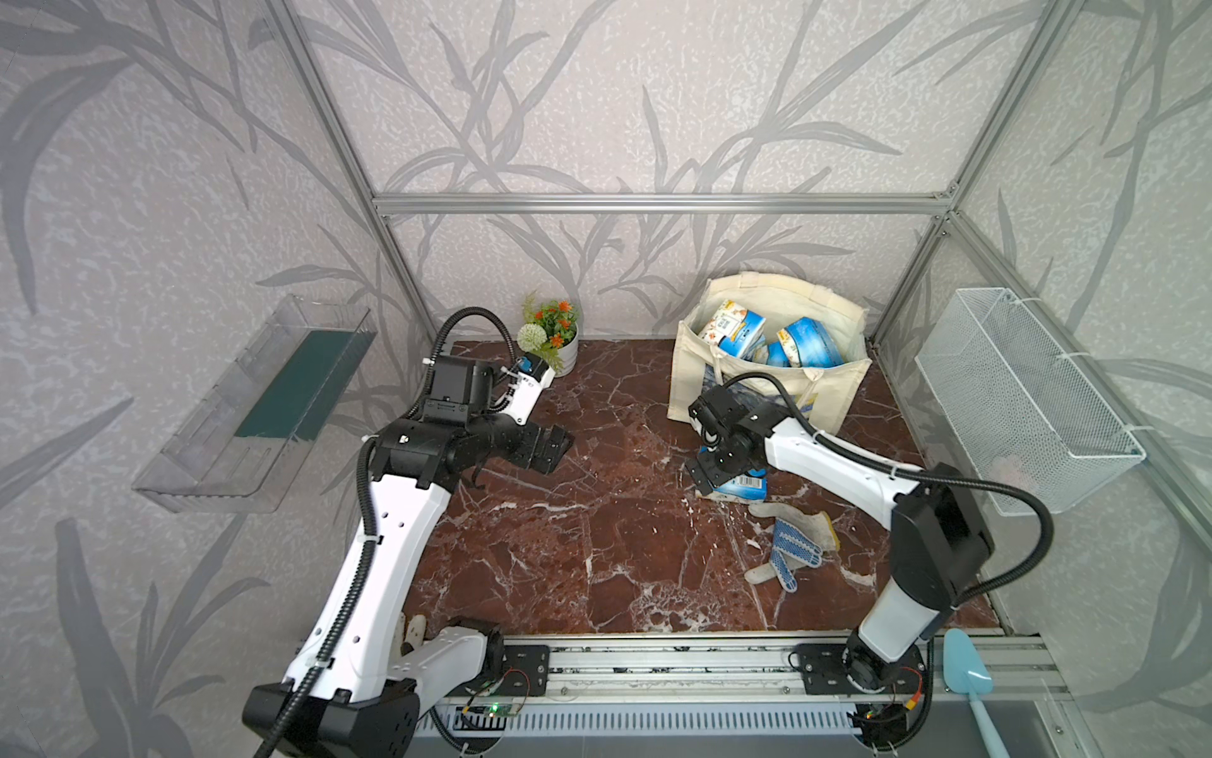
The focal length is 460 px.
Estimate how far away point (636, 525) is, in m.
0.911
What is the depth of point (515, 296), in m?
1.173
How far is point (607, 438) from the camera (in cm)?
104.3
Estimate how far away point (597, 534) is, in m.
0.901
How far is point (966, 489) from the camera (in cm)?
47.5
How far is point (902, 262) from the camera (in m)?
1.099
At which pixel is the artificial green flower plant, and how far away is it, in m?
(546, 330), 1.055 m
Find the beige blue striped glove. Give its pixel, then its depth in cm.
(805, 538), 87.1 cm
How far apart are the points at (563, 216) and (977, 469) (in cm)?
91.2
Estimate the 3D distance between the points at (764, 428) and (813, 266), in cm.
65.1
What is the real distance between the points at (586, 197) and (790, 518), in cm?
76.7
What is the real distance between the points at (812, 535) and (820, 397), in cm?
26.7
